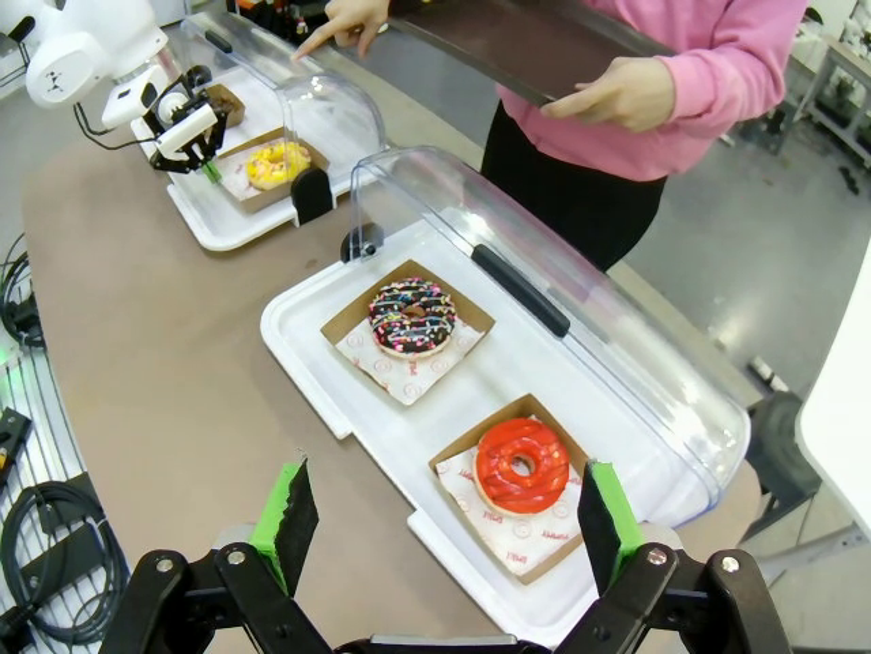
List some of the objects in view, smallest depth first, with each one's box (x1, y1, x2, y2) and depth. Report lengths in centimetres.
- clear plastic cover: [351, 147, 749, 507], 42.1 cm
- coiled black cable: [0, 481, 129, 647], 43.9 cm
- red frosted donut: [475, 418, 570, 514], 45.1 cm
- brown cardboard tray: [429, 394, 589, 585], 48.1 cm
- chocolate sprinkle donut: [369, 278, 457, 356], 51.7 cm
- white tray: [261, 221, 708, 644], 54.3 cm
- clear plastic cover: [278, 74, 387, 184], 56.9 cm
- white tray: [131, 67, 350, 251], 61.9 cm
- brown cardboard tray: [218, 127, 329, 214], 62.2 cm
- yellow frosted donut: [246, 143, 312, 191], 63.9 cm
- brown cardboard tray: [206, 83, 246, 128], 76.9 cm

